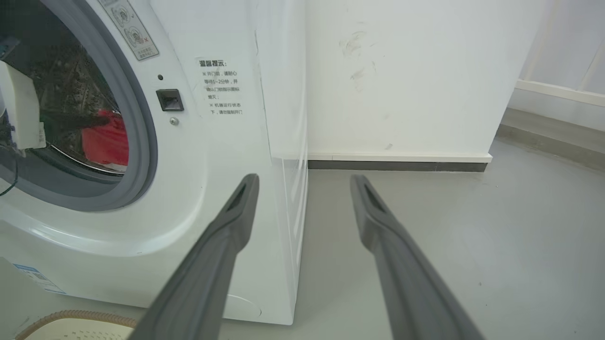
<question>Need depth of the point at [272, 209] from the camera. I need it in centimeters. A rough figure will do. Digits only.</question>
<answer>28</answer>
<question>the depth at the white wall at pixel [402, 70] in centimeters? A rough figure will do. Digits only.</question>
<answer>72</answer>
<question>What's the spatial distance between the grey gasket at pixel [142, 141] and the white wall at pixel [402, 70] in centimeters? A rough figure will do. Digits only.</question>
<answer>73</answer>
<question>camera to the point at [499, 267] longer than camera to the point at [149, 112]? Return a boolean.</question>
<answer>true</answer>
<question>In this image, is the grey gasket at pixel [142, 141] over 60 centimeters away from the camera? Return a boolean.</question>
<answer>false</answer>
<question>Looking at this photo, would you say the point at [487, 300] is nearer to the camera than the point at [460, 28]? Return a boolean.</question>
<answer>true</answer>
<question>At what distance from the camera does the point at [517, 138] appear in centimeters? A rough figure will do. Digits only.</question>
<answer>108</answer>
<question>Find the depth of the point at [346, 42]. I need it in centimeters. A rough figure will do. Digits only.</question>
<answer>69</answer>
